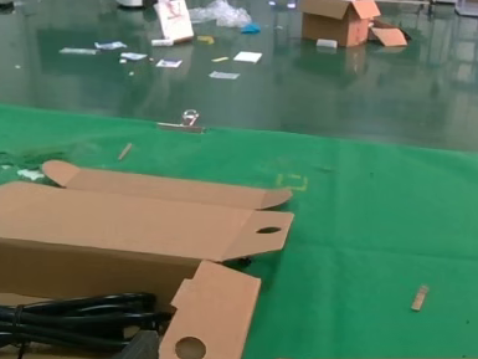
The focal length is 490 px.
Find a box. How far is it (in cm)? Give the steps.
Location: (340, 21)
Endpoints: (303, 19), (368, 23)
Size in pixels = sqrt((368 - 303)**2 + (23 - 19)**2) = 65 px
True size ~ 54.2 cm
Distance from the camera = focal length * true size / size in pixels = 490 * 54.2 / 65 = 408.6 cm
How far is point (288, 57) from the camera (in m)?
3.758
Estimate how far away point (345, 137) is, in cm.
263.7
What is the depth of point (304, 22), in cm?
409.4
